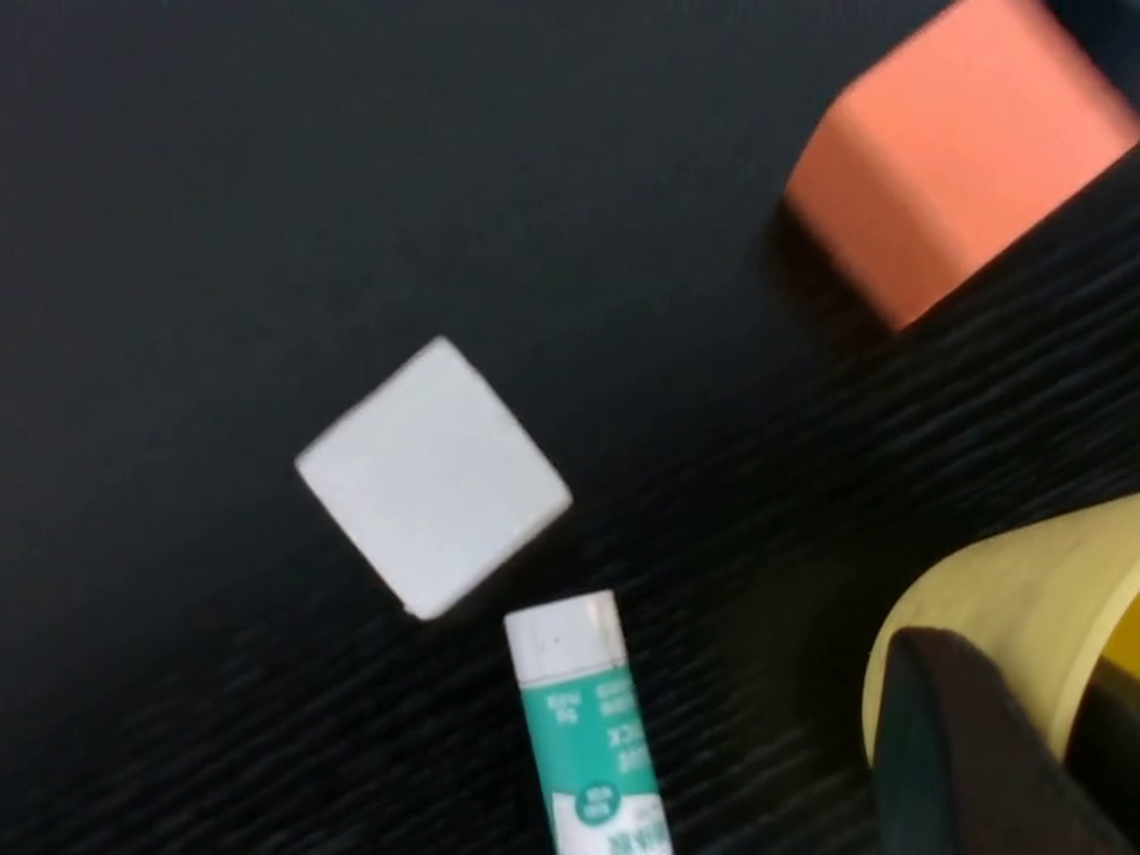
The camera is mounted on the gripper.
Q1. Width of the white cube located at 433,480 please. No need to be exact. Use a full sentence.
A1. The real width of the white cube located at 433,480 is roughly 0.04 m.

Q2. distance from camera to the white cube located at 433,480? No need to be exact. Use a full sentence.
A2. The range from the camera to the white cube located at 433,480 is 0.22 m.

